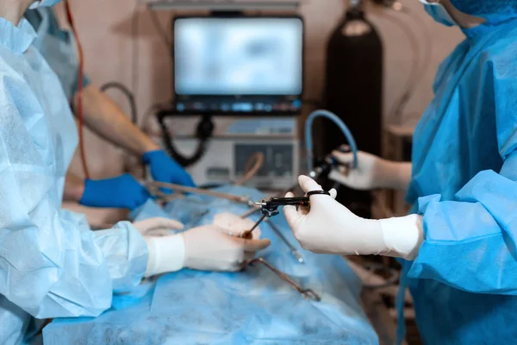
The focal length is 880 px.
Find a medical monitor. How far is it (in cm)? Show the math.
Pixel: (239, 65)
Opposite edges: (175, 65), (302, 65)
Apparent size = 302 - 175 = 127 px
Physical size: about 32.4 cm
Distance from the camera = focal length * physical size / apparent size = 880 * 32.4 / 127 = 224.5 cm
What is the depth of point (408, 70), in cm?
244.9
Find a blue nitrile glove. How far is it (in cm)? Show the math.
Pixel: (115, 192)
Opposite edges: (83, 193), (149, 193)
Apparent size = 149 - 83 = 66 px
Physical size: about 13.6 cm
Distance from the camera = focal length * physical size / apparent size = 880 * 13.6 / 66 = 181.3 cm
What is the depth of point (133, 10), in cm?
242.2
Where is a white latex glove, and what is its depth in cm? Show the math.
Pixel: (351, 228)
Opposite edges: (283, 210), (420, 245)
Apparent size = sqrt((420 - 283)^2 + (245 - 210)^2) = 141 px
Physical size: about 20.2 cm
Distance from the camera = focal length * physical size / apparent size = 880 * 20.2 / 141 = 126.1 cm
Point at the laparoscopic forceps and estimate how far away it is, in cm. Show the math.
Pixel: (276, 204)
Opposite edges: (241, 235), (327, 191)
Apparent size = sqrt((327 - 241)^2 + (235 - 191)^2) = 97 px
Physical size: about 14.3 cm
Distance from the camera = focal length * physical size / apparent size = 880 * 14.3 / 97 = 129.7 cm
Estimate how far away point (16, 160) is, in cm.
127.9
